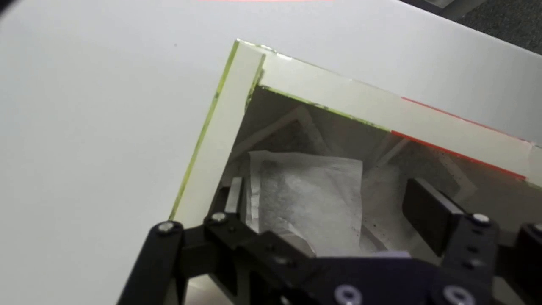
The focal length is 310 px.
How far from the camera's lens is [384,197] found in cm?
21.8

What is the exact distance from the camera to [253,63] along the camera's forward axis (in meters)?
0.154

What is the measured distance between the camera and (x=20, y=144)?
0.966 ft

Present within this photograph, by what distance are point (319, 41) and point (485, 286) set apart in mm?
241

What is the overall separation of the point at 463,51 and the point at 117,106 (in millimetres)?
318

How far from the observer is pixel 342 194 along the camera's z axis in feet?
0.661

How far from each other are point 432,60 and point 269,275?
267 millimetres

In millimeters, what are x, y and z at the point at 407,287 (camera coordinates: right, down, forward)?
(39, 38, 88)

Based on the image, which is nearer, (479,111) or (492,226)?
(492,226)

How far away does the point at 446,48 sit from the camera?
0.276m

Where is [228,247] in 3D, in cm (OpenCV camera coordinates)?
(-1.4, 3.0, 10.0)

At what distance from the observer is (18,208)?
299 millimetres

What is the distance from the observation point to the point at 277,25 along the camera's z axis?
0.916 ft

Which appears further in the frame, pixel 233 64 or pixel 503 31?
pixel 503 31

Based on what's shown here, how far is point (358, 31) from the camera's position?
27.8cm

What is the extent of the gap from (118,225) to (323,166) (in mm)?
212

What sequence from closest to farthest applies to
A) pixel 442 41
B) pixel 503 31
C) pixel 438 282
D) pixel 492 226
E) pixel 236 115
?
1. pixel 438 282
2. pixel 492 226
3. pixel 236 115
4. pixel 442 41
5. pixel 503 31

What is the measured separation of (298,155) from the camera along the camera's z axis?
0.205 metres

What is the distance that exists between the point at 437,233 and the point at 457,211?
1.3 cm

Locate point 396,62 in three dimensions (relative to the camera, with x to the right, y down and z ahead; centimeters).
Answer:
(11.3, -8.2, 27.8)

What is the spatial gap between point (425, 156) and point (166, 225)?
18.3cm

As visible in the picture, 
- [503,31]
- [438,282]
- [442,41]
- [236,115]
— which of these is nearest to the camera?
[438,282]
